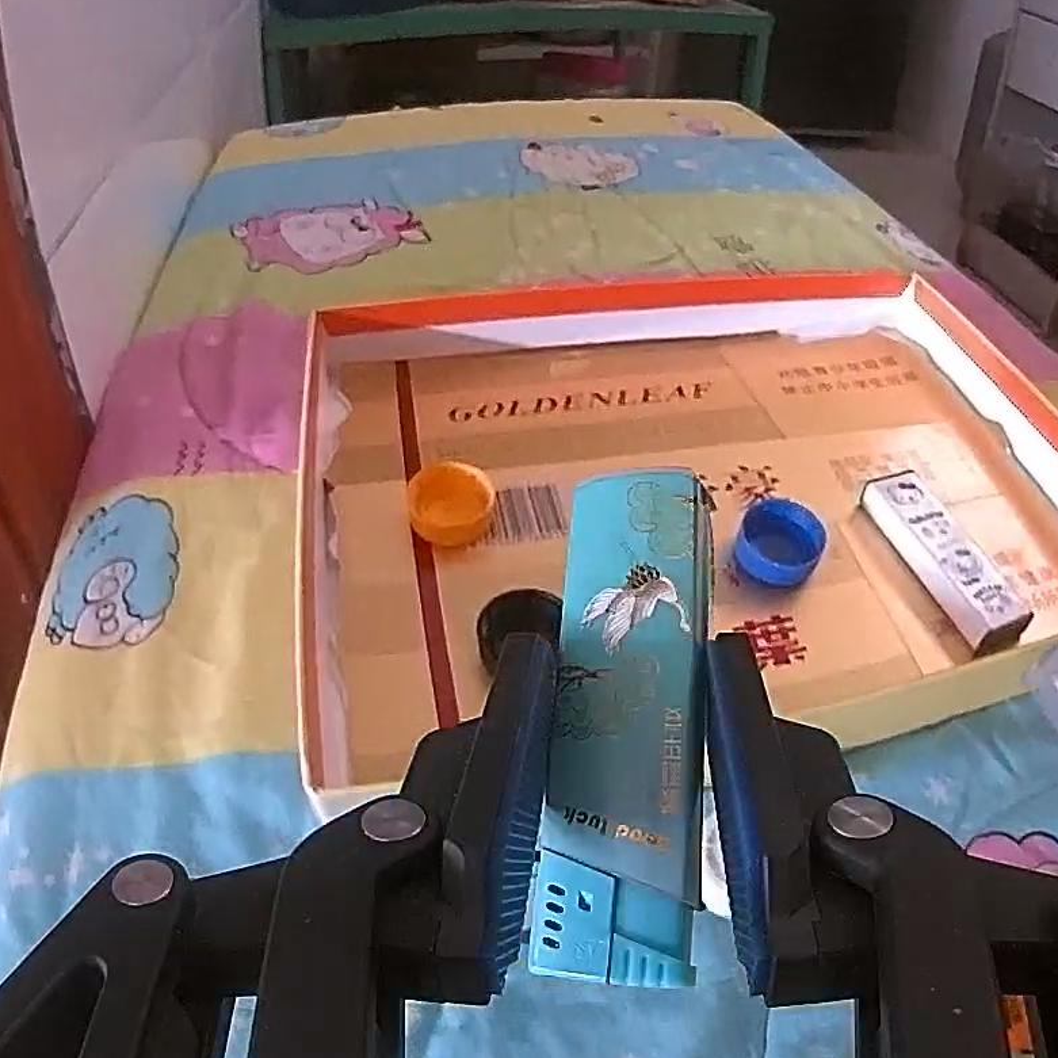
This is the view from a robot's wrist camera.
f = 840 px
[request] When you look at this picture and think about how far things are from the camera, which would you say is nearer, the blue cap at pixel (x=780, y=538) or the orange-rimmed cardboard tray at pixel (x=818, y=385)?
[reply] the blue cap
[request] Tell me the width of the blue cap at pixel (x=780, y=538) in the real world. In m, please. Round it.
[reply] roughly 0.03 meters
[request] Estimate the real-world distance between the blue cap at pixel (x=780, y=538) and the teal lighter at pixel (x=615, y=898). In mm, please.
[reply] roughly 201 millimeters
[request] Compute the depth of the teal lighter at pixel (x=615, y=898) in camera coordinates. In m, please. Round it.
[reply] roughly 0.10 meters
